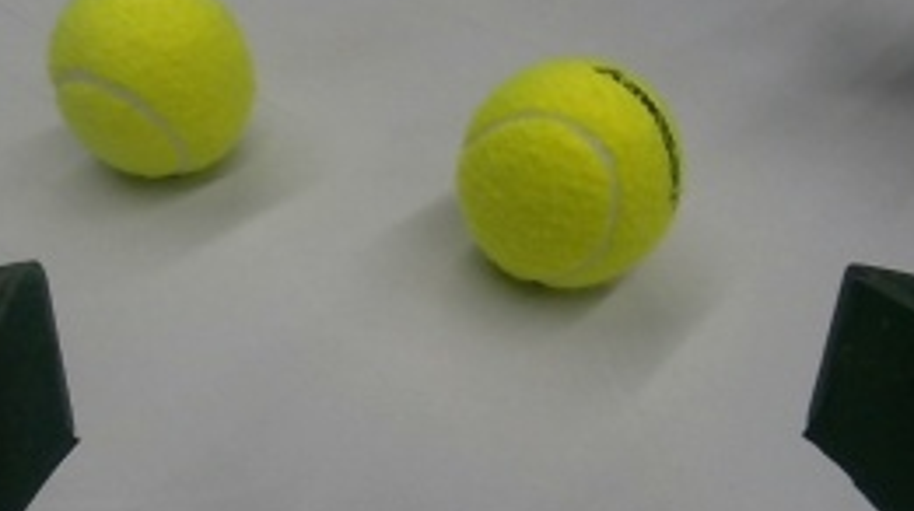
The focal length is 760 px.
What's the range from the camera to the tennis ball at (569, 159)?

About 198 millimeters.

Could you tell me the width of the tennis ball at (569, 159)?

About 62 millimeters.

